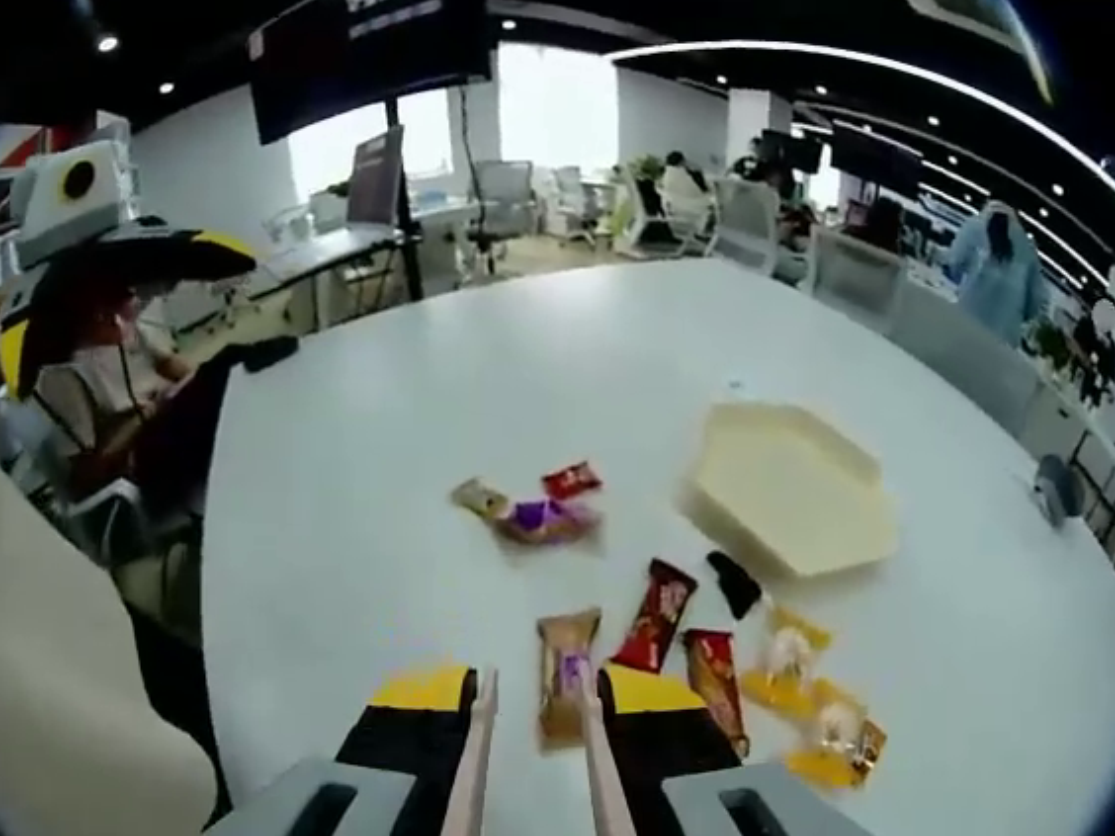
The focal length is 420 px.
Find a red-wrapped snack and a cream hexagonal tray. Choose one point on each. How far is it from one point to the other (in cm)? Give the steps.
Red-wrapped snack: at (578, 479), depth ≈ 33.3 cm
Cream hexagonal tray: at (783, 485), depth ≈ 32.9 cm
Offset in the image plane ≈ 18.7 cm
Depth offset = 33.3 − 32.9 = 0.4 cm
Straight-line distance = √(offset in the image plane² + depth offset²) = √(18.7² + 0.4²) = 18.7 cm
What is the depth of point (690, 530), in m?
0.304
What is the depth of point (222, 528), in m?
0.303
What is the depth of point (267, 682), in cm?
20.9
